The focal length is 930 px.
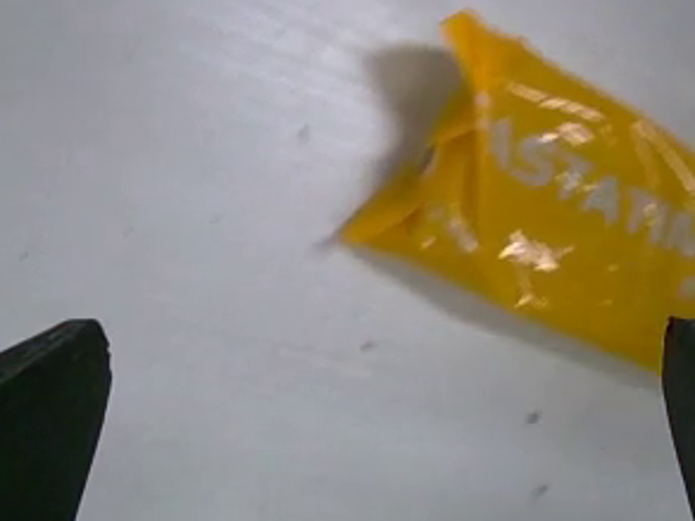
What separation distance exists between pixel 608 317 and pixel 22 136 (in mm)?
197

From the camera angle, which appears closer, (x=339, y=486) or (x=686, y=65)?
(x=339, y=486)

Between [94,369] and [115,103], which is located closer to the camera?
[94,369]

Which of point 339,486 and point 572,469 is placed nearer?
point 339,486

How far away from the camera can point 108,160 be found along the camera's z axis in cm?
28.4

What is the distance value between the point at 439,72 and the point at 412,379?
10.6 centimetres

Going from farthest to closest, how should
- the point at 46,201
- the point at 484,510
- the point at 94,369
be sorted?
the point at 484,510
the point at 46,201
the point at 94,369

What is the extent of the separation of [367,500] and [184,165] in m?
0.126

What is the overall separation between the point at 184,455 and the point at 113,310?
5.0cm

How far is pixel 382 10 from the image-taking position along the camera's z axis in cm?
31.2

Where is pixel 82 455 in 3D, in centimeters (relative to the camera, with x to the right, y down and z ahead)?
(-4.0, 2.9, 14.4)

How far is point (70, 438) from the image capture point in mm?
139

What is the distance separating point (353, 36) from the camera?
0.309 meters

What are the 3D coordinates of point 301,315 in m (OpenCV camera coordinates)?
(-0.015, 0.018, 0.305)

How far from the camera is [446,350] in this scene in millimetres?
322

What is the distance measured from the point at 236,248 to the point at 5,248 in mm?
67

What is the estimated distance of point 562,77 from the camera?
308 mm

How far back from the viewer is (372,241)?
306 mm

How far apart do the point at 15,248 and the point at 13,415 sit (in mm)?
166

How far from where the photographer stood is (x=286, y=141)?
0.992 ft

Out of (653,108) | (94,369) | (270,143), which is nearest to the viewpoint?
(94,369)

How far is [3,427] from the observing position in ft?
0.388

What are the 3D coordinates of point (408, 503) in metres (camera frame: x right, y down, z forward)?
(0.021, 0.083, 0.319)
